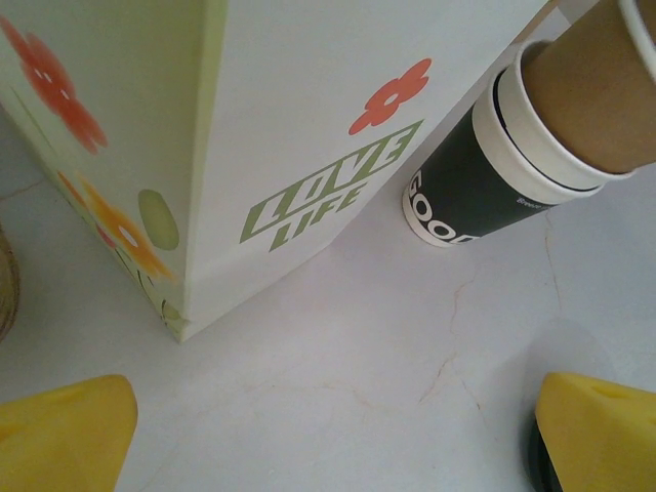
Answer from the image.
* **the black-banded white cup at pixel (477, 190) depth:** 9.0 in.
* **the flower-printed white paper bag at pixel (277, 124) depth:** 2.9 in.
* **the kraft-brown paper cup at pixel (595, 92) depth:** 6.5 in.
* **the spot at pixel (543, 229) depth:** 14.0 in.
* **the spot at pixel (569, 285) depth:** 13.3 in.
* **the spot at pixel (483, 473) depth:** 9.7 in.
